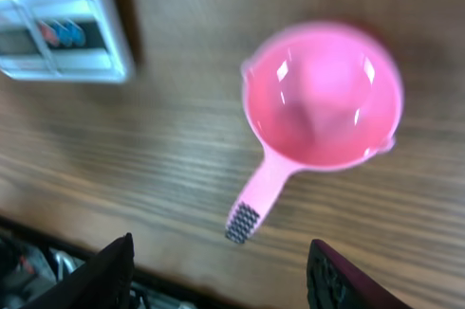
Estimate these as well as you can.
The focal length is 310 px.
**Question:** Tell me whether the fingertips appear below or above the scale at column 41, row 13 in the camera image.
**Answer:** below

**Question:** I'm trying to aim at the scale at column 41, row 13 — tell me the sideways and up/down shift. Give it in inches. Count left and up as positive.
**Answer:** (5.1, 2.5)

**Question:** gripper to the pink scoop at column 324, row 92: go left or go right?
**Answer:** right

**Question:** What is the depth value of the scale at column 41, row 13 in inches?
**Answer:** 8.5

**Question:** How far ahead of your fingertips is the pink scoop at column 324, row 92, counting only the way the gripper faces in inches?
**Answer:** 3.4

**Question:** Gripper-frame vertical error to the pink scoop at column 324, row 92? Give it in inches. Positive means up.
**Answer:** 1.1

